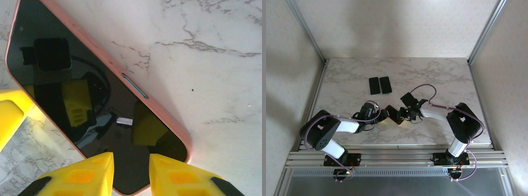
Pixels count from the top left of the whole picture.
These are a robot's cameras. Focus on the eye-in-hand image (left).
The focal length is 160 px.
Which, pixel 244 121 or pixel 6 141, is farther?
pixel 6 141

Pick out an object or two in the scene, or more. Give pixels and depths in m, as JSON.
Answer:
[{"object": "side button", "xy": [135, 86], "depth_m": 0.094}]

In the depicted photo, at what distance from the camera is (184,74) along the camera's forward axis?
0.09 metres

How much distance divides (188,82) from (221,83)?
16mm

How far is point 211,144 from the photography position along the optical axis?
9.0 cm

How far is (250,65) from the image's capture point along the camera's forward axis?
7.3cm

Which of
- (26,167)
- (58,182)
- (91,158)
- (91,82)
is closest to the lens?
(58,182)

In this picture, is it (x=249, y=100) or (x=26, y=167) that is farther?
(x=26, y=167)

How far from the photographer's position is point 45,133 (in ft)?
0.51

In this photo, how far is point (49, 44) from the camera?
0.350 feet

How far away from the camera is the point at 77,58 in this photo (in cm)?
10.0

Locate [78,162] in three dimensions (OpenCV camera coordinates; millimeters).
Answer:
(-25, 30, 77)

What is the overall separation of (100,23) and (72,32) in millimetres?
18

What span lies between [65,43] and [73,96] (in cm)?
3.5

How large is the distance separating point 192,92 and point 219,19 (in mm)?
36

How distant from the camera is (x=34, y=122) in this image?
0.521ft

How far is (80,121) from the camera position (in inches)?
4.58

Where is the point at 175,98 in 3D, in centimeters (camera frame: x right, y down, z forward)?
(2.6, -0.1, 9.2)
